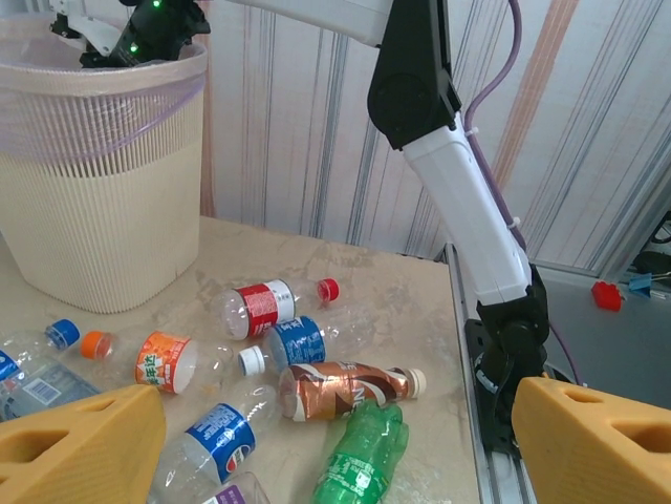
Input: After mirroring the image top-to-bottom, which would appear higher, the white cap at pixel (250, 357) or the green lime label at pixel (354, 475)?
Output: The green lime label.
Input: Reading the objects left to right like words in a sentence, does the white cap at pixel (250, 357) come before or after the green lime label at pixel (354, 475)?
Output: Before.
Input: If the wrist camera were remounted upside down, on which side of the gripper would the white cap at pixel (250, 357) show up in its photos, left or right?
Output: Right.
Input: If the photo were a map with north at the top, would the white cap at pixel (250, 357) be south of the green lime label at pixel (354, 475)?
Output: No.
